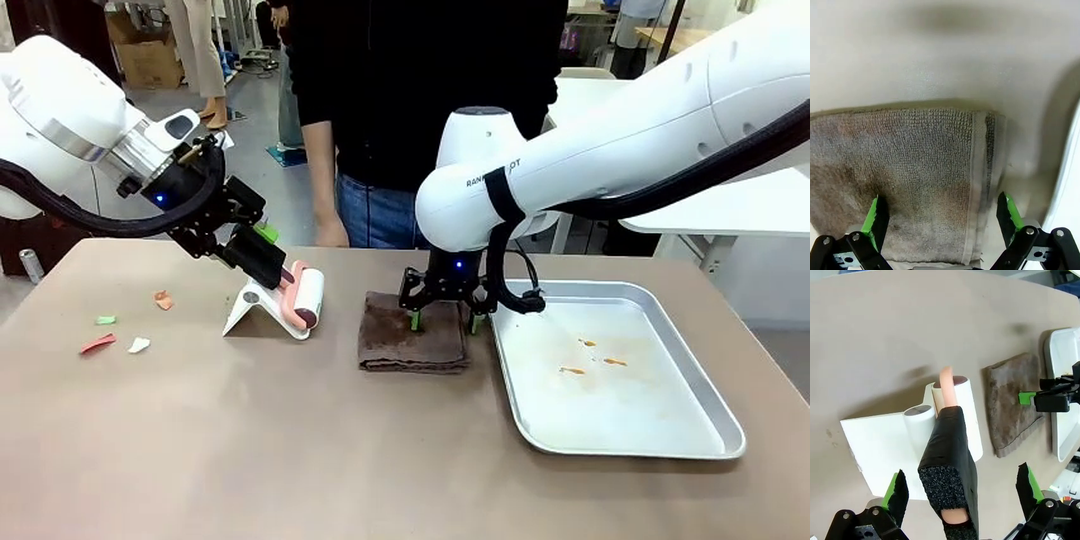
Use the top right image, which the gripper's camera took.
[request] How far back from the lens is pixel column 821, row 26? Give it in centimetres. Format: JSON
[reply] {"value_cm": 10.2}
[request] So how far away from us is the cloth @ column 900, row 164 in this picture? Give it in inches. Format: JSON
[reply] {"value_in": 5.0}
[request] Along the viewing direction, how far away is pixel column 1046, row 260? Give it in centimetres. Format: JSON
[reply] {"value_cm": 8.5}
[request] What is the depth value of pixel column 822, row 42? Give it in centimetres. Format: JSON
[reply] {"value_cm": 10.6}
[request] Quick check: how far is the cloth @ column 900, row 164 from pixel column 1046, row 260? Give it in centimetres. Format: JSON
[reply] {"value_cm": 10.3}
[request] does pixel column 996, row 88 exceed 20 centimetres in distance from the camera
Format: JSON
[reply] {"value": false}
